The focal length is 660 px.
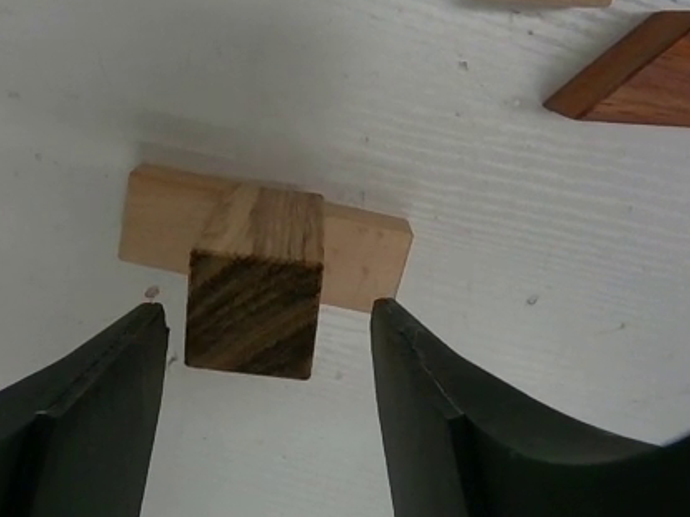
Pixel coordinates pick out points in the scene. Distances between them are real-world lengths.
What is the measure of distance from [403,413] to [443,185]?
4.74 inches

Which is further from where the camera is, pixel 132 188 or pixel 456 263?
pixel 456 263

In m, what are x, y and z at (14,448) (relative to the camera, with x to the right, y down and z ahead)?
(-0.036, 0.021, 0.069)

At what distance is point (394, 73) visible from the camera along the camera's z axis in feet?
0.658

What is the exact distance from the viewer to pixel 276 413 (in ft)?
0.797

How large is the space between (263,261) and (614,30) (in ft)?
0.431

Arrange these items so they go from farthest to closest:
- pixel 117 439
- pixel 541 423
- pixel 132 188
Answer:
pixel 132 188 > pixel 117 439 > pixel 541 423

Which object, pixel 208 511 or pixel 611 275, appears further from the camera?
pixel 208 511

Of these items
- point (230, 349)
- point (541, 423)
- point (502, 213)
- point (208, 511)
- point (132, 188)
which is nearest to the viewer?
point (541, 423)

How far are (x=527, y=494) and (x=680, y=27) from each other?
0.541ft

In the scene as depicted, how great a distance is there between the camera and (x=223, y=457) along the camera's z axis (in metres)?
0.249

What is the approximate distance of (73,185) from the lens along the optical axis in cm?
21.0

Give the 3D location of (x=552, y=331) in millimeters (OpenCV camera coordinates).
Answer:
(71, 25, 233)

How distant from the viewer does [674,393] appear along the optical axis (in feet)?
0.797

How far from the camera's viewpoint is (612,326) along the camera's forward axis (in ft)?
0.764

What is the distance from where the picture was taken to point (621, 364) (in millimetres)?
238

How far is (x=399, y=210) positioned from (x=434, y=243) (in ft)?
0.054

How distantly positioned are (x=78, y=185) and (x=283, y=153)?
2.71 inches

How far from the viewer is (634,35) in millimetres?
194

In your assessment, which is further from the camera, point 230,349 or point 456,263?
point 456,263

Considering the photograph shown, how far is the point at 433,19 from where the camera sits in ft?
0.640

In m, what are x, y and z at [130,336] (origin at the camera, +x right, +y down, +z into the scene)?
(-0.038, 0.014, 0.115)

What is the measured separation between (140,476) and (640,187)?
17.4 cm
